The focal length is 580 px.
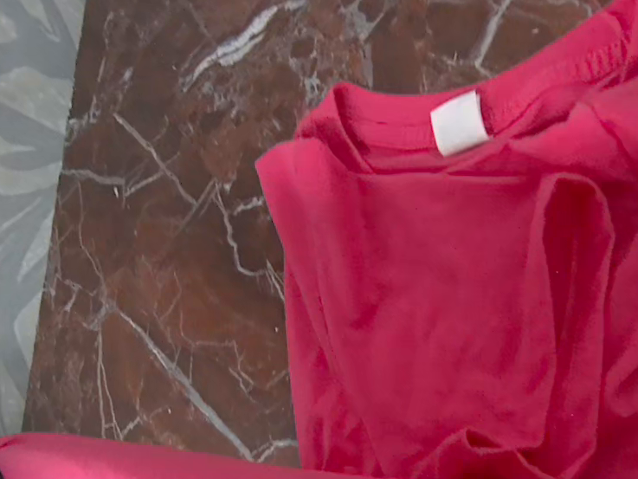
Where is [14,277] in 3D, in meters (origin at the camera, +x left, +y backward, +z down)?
(0.297, -0.637, 0.042)

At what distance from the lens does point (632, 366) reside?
0.674 ft

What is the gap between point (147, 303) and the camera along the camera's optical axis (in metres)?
0.47

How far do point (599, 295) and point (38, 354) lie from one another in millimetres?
509

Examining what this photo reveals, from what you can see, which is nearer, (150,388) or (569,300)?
(569,300)

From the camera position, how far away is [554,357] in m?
0.23

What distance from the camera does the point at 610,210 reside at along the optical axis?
22.2 centimetres

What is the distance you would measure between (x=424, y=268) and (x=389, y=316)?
3.0 centimetres

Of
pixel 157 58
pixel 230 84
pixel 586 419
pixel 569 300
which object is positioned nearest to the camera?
pixel 586 419

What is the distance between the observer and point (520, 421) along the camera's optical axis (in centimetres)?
23.5

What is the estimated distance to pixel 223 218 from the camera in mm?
420

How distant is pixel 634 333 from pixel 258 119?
0.28m

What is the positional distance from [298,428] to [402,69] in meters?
0.20

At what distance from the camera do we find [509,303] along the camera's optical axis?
0.26 metres

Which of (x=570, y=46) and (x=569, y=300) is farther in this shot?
(x=570, y=46)

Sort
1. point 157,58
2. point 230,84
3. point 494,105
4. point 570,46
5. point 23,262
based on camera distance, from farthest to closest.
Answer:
point 23,262 > point 157,58 > point 230,84 > point 494,105 > point 570,46

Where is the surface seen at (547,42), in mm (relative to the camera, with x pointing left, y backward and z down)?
(-110, -280, -86)

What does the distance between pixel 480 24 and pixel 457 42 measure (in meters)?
0.01

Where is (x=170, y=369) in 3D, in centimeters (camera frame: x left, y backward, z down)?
(10.4, -43.5, 9.1)

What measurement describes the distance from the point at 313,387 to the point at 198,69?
25.4 centimetres

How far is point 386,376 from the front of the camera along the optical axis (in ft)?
0.96

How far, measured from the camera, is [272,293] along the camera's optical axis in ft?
1.24

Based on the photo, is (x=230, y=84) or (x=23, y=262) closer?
(x=230, y=84)
